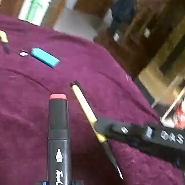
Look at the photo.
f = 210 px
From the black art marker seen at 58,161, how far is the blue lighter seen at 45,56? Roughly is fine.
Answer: Close to 16 in.
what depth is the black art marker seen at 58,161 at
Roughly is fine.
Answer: Around 4 in.
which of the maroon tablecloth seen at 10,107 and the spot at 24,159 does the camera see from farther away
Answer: My answer is the maroon tablecloth seen at 10,107.
